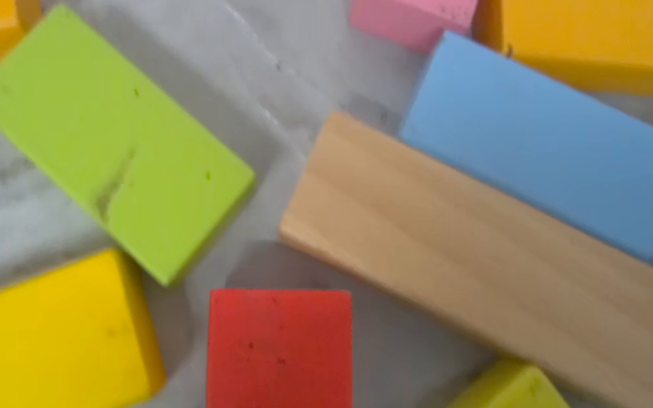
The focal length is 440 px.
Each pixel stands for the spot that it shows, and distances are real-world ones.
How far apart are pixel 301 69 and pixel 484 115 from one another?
0.046 m

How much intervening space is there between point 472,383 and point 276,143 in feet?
0.233

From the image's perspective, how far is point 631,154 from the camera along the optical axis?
0.107 m

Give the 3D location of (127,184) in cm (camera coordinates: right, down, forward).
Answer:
(-4.3, -0.4, 8.9)

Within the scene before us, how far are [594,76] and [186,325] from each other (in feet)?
0.378

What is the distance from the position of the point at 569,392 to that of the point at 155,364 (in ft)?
0.313

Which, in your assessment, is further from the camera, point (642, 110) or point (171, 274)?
point (642, 110)

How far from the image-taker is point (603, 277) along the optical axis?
101 millimetres

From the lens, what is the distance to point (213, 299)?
0.267ft

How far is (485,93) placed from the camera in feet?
0.345

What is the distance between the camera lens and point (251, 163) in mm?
108

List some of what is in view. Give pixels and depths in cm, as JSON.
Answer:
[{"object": "lime green block", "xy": [113, 143], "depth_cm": 9.0}, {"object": "light blue block", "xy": [542, 140], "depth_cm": 10.5}, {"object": "red block", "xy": [275, 364], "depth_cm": 8.1}, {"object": "marble tabletop", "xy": [256, 0], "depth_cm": 11.8}, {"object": "plain wood block", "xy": [486, 264], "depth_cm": 9.8}, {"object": "short amber block", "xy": [616, 20], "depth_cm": 11.4}]

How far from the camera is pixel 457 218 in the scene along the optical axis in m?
0.098

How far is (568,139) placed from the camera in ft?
0.347

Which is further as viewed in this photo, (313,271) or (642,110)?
(642,110)

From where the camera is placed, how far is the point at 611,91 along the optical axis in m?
0.125

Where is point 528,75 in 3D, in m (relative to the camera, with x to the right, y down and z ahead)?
(0.045, -0.027, 0.107)
